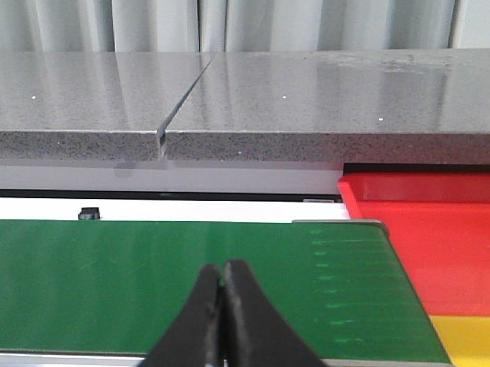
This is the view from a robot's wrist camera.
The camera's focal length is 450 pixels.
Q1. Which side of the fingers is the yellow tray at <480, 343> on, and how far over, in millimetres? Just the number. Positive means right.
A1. 185

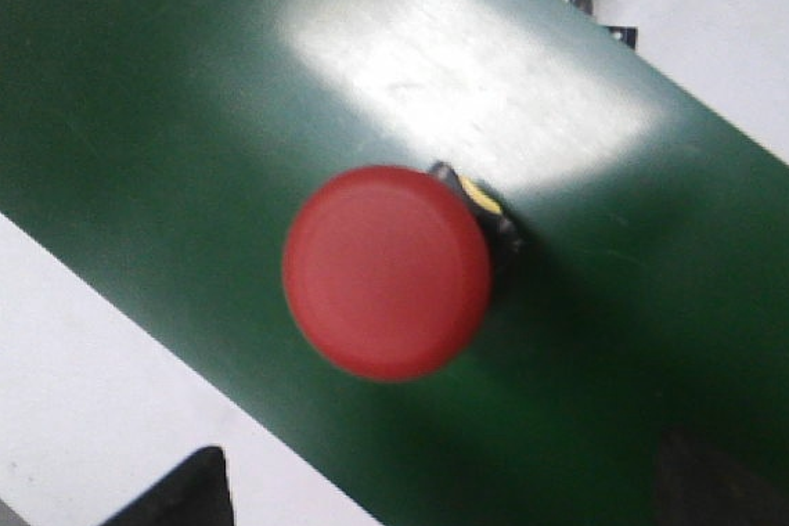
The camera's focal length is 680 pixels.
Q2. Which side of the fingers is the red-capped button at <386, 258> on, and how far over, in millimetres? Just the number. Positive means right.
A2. -11

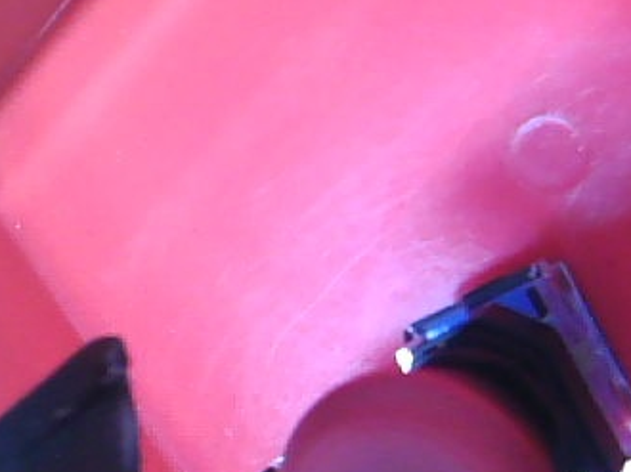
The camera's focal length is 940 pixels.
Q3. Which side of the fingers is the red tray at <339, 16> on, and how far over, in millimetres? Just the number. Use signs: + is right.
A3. -14

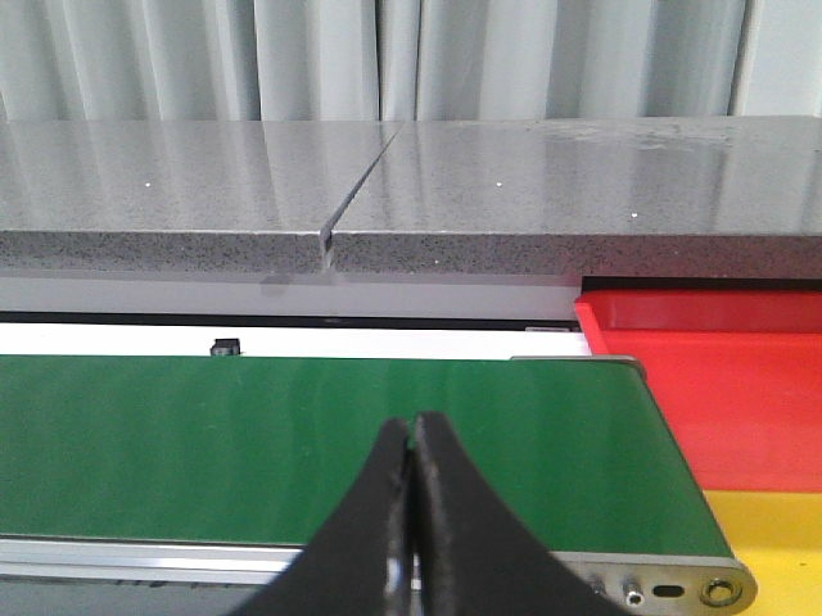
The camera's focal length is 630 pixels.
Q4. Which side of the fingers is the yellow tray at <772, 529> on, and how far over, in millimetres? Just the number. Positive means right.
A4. 184

